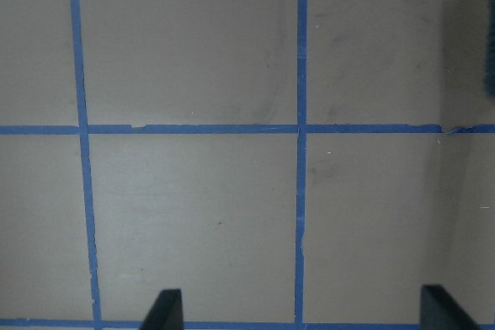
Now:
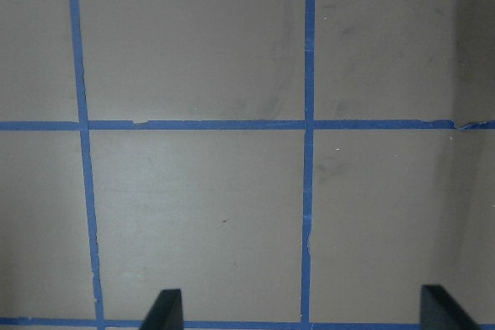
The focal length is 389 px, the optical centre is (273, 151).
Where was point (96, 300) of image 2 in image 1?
[93, 301]
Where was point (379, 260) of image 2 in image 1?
[370, 261]
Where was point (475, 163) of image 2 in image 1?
[462, 166]
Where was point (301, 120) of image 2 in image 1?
[294, 125]
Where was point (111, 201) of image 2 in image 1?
[109, 203]
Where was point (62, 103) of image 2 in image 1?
[63, 108]
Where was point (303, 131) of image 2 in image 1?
[296, 135]
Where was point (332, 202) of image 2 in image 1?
[324, 204]
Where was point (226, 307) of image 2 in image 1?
[221, 308]
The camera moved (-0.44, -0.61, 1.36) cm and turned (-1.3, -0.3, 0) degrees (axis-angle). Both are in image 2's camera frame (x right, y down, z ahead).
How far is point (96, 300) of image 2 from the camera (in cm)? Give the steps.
In image 1: (93, 301)
Lens distortion: small
Without the rotation = (93, 301) rotated by (1.3, 0.3, 0) degrees = (97, 291)
Parallax in y = 291 - 300 = -9 px, too small to triangulate
Estimated depth ≈ 46.4 cm
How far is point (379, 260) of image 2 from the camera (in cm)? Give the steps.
In image 1: (370, 261)
Lens distortion: small
Without the rotation = (370, 261) rotated by (1.3, 0.3, 0) degrees = (372, 252)
Parallax in y = 252 - 260 = -8 px, too small to triangulate
Estimated depth ≈ 44.4 cm
